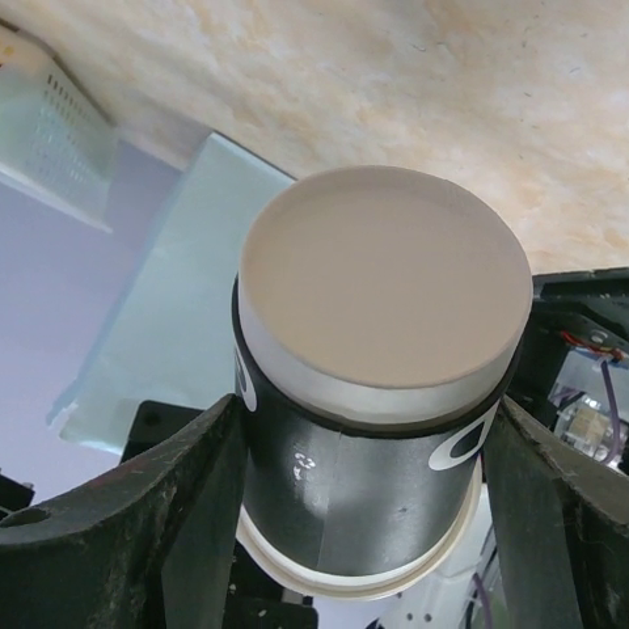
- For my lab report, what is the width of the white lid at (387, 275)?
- Something like 5.7cm.
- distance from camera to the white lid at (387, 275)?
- Estimated at 11.4cm.
